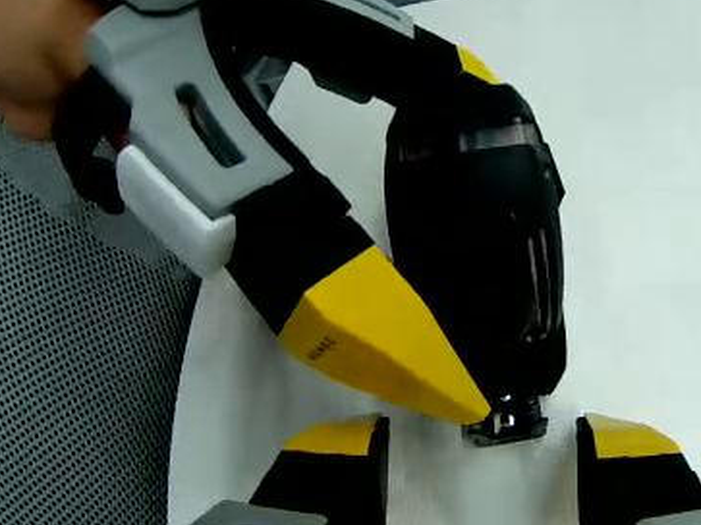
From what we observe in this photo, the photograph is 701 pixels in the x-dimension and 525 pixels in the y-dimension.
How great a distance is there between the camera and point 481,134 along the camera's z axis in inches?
3.64

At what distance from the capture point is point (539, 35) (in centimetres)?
26.9

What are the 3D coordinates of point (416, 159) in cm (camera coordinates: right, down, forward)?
(1.6, -2.6, 10.0)

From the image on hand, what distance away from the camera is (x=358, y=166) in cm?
23.4

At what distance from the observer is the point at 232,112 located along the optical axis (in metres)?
0.088

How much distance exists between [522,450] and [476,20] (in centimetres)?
35.1

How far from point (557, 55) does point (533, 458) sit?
10.60 inches

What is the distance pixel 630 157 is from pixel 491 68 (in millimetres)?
131

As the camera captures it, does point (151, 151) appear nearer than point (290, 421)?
Yes

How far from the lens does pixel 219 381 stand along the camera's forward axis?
0.182 m

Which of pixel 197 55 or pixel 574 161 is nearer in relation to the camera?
pixel 197 55

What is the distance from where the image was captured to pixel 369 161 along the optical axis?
0.771 ft

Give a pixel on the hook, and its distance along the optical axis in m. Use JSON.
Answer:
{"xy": [508, 421], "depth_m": 0.115}

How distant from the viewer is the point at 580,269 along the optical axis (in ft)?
0.487

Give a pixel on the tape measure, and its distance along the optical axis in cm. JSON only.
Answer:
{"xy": [474, 236], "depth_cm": 9.0}

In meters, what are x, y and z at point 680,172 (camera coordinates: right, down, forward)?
(0.163, -0.044, 0.153)

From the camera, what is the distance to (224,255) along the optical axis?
7.8cm

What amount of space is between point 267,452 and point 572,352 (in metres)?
0.126

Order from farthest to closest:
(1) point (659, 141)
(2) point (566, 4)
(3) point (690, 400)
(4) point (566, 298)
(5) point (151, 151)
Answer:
(2) point (566, 4) > (1) point (659, 141) > (4) point (566, 298) > (3) point (690, 400) > (5) point (151, 151)
